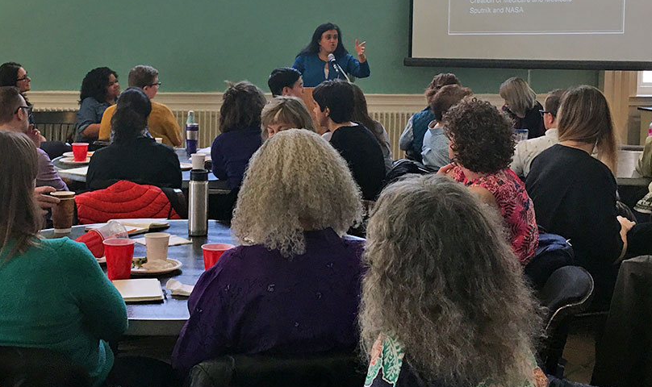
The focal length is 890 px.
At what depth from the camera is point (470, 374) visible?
139cm

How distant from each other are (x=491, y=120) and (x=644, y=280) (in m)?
0.72

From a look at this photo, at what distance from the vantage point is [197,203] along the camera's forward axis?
3150 mm

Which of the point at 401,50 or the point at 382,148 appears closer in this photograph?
the point at 382,148

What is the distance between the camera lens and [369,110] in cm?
830

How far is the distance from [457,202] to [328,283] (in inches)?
25.6

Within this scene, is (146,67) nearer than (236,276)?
No

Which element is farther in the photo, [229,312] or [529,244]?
[529,244]

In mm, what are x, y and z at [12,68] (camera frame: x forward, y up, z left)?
(6112, 871, 2176)

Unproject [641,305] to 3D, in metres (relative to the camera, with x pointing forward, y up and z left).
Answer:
(2.54, -0.32, -0.90)

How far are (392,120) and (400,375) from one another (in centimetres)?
706

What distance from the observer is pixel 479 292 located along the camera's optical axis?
143 centimetres

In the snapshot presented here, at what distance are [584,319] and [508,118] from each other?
40.4 inches

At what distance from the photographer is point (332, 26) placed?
7.42 metres

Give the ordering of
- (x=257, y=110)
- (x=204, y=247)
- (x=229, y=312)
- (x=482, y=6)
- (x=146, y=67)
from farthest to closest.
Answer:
1. (x=482, y=6)
2. (x=146, y=67)
3. (x=257, y=110)
4. (x=204, y=247)
5. (x=229, y=312)

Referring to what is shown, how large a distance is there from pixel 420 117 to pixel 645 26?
3.16 metres

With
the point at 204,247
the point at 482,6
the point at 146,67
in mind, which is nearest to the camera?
the point at 204,247

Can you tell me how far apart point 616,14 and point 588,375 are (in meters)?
4.72

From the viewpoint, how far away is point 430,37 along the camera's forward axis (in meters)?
8.18

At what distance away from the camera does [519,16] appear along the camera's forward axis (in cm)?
796

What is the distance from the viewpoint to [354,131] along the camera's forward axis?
431 centimetres

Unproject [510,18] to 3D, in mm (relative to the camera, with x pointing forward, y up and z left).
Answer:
(7983, 1574, -1661)

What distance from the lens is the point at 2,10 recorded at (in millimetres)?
7865
